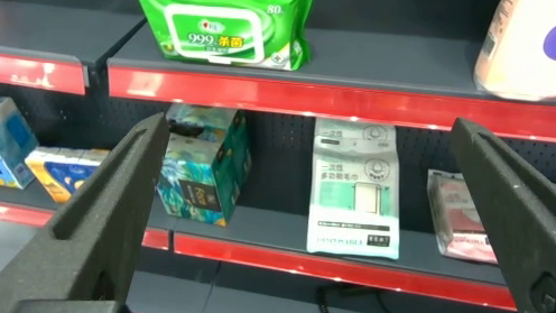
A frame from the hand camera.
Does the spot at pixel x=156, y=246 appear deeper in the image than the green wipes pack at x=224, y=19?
yes

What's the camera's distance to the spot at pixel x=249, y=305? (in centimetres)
93.7 centimetres

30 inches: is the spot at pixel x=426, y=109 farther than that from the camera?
no

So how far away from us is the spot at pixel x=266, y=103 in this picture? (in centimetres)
43.5 centimetres

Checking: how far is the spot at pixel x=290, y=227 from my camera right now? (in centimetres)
71.3 centimetres

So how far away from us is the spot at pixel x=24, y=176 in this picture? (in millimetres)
746 millimetres

